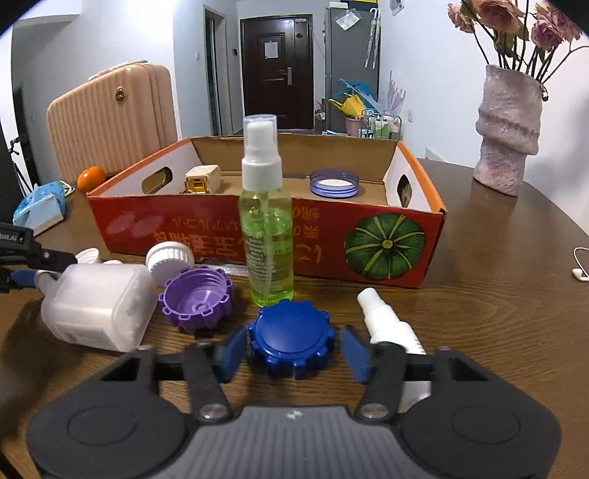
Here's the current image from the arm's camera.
Q1. Which of the small white bottle located at (385, 328) or the green spray bottle located at (264, 202) does not have the other one to its left, from the camera's view?
1) the small white bottle
2) the green spray bottle
A1. 2)

Q2. Laying a cloth over one half of the frame, right or left, which half leaves the purple lid located at (195, 300) covered?
1) right
2) left
A2. 2)

Q3. When the small white bottle located at (385, 328) is dragged toward the photo's centre, which side of it leads, right or left?
1) left
2) right
A3. 1)

Q4. Pulling the purple lid located at (195, 300) to centre it in the picture: is the trailing edge its left or right side?
1) right
2) left
A4. 2)

Q5. If you scatter-plot the objects' pixel coordinates on matplotlib's default y-up axes without inverting them, which of the green spray bottle located at (264, 202) or the purple lid located at (195, 300) is plotted higher?
1) the purple lid
2) the green spray bottle
A5. 1)

